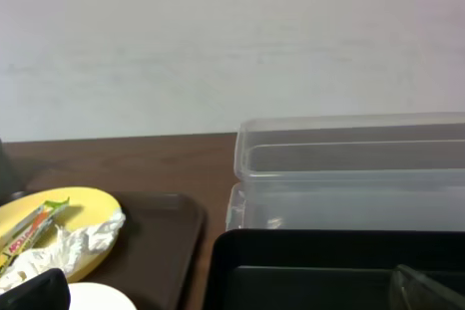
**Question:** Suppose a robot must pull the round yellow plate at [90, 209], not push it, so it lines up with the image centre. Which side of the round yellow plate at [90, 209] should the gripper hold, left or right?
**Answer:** right

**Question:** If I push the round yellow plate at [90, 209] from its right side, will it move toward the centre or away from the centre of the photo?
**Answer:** away from the centre

